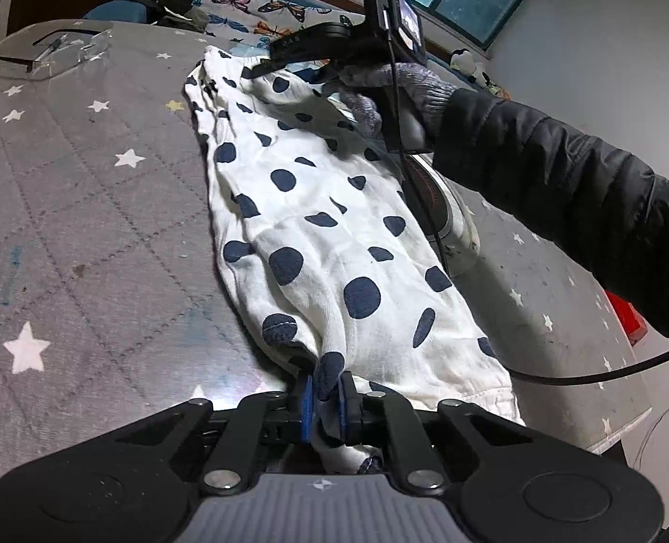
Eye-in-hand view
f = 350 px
Of the surface at (x=404, y=340) and the surface at (x=541, y=404), which has the smaller depth?
=> surface at (x=404, y=340)
Quick one: depth of the surface at (x=361, y=29) (centimetres)?
=> 27.3
How far is the surface at (x=492, y=86) from me, looking through this camera (centimetres)?
=> 213.1
Kindly provide the distance between the surface at (x=404, y=340) and the surface at (x=361, y=29). Use centimetres.
=> 28.4
Depth ordering question: the surface at (x=65, y=348) in front of the surface at (x=243, y=60) relative to the camera? Yes or no?
=> yes
So how far away from us is the surface at (x=257, y=198) in this picture (centimetres)?
=> 21.6
Please give distance of the surface at (x=541, y=404) from the surface at (x=257, y=198). Use centimetres.
=> 28.0
